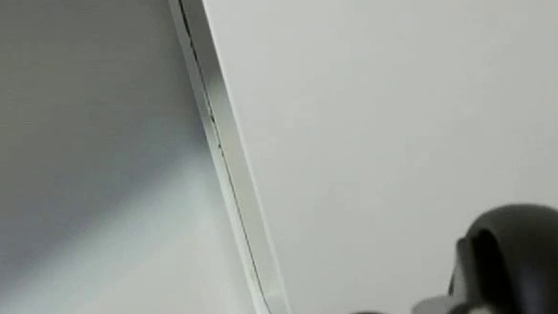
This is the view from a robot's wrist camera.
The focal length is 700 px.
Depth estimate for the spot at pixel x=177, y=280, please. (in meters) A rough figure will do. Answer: 0.60
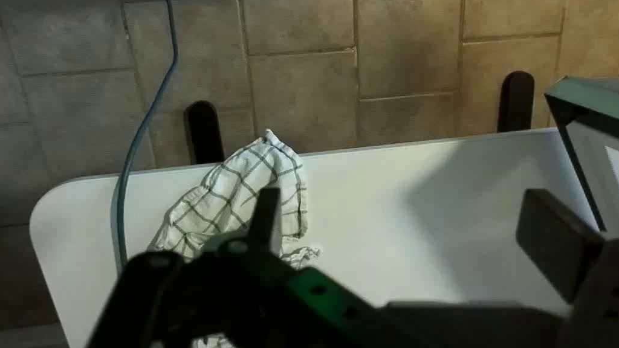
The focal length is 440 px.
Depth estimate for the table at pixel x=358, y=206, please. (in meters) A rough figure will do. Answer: 0.61
